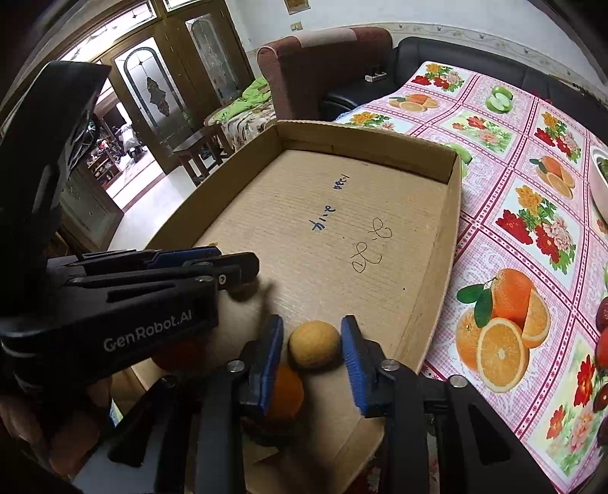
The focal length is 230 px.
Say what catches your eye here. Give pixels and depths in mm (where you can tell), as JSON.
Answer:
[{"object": "pink fruit-print cloth", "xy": [505, 212], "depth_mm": 154}, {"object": "shallow cardboard box", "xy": [437, 243]}, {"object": "orange fruit", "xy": [285, 391], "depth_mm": 95}]

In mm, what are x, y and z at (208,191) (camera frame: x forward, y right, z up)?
(201, -98, 67)

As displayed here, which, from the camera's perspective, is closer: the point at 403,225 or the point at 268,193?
the point at 403,225

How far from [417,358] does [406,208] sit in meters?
0.12

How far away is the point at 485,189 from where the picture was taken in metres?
0.17

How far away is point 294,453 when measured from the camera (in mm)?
97

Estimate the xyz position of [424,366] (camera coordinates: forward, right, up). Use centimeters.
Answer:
(11.4, 6.6, -6.0)

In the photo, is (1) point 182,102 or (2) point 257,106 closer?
(2) point 257,106

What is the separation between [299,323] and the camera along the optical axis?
14.0cm

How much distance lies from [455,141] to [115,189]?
4.50m

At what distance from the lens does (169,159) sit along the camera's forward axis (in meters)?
2.31

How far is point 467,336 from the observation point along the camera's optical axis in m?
0.12

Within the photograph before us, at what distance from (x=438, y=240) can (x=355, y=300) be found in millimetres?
73

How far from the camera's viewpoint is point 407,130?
246 mm

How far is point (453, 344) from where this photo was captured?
0.12 m

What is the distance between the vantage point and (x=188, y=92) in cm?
195.4

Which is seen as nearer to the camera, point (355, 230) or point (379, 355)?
point (379, 355)

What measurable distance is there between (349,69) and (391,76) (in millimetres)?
278
